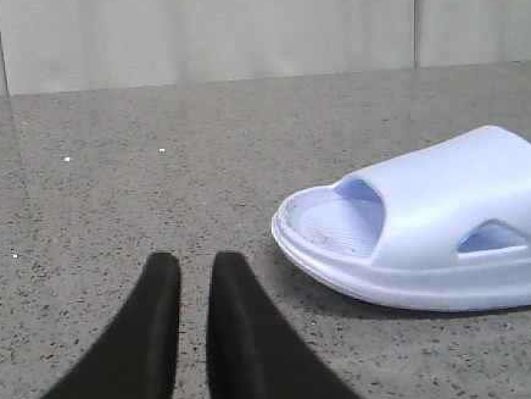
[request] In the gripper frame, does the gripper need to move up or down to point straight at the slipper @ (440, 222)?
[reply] You'd move down.
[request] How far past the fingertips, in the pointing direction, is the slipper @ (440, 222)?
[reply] Roughly 13.0 cm ahead of the tips.
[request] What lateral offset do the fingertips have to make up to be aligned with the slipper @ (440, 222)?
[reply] For the slipper @ (440, 222): 10.7 cm right.
